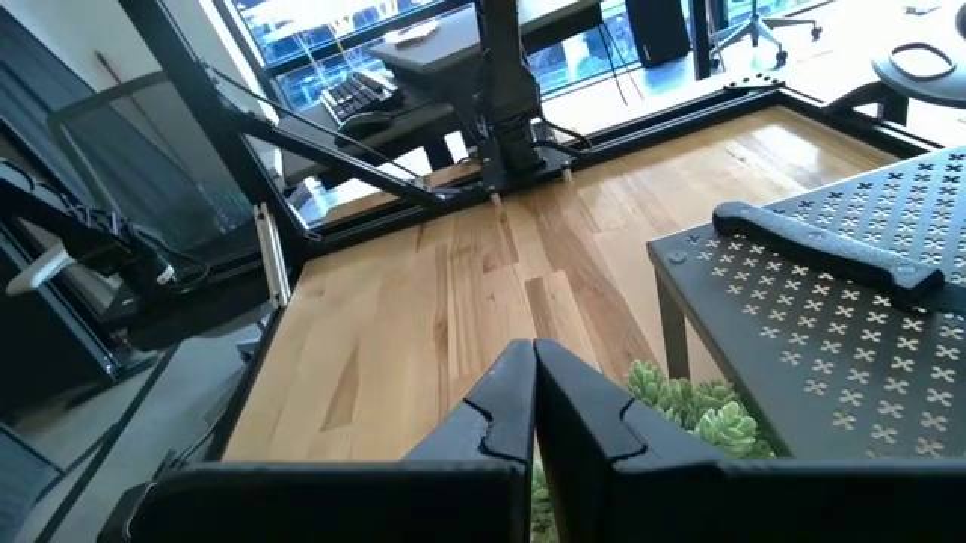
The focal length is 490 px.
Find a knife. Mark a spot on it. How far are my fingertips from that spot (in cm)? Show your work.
Where the fingertips would meet: at (540, 355), depth ≈ 10.9 cm
Knife: at (907, 279), depth ≈ 19.6 cm
Forward = object depth - fingertip depth = 19.6 - 10.9 = 8.7 cm
Right of the fingertips ≈ 15.7 cm
Down from the fingertips ≈ -1.5 cm
Total distance = √(forward² + right² + down²) = √(8.7² + 15.7² + (-1.5)²) = 18.0 cm
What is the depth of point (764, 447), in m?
0.181
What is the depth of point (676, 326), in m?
0.317
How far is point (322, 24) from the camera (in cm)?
328.3
